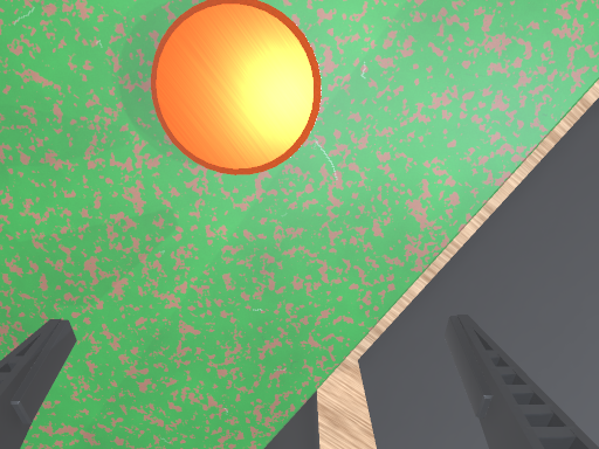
the depth at the surface at (128,181)?
(a) 72.4 centimetres
(b) 25.9 centimetres
(c) 120.9 centimetres
(d) 43.3 centimetres
(b) 25.9 centimetres
How far is the can near (235,85) from me, looking through this camera?
(a) 11.3 centimetres
(b) 21.0 centimetres
(b) 21.0 centimetres
Is the distance from the camera to the surface at (479,63) smaller than the distance from the camera to the surface at (421,396)?
(a) No
(b) Yes
(b) Yes
how far away is the surface at (238,137) from the camera in this shot
(a) 10.1 centimetres
(b) 4.7 centimetres
(c) 46.5 centimetres
(d) 21.7 centimetres
(d) 21.7 centimetres
Which one's further back, the surface at (219,21) or the surface at (419,181)?
(a) the surface at (419,181)
(b) the surface at (219,21)
(a) the surface at (419,181)
i need the depth for the surface at (38,261)
(a) 27.4 centimetres
(b) 12.8 centimetres
(a) 27.4 centimetres
Between the surface at (38,261) and the can near (235,85), what's the distance?
(a) 10.4 centimetres
(b) 6.1 centimetres
(c) 3.6 centimetres
(d) 17.5 centimetres
(d) 17.5 centimetres
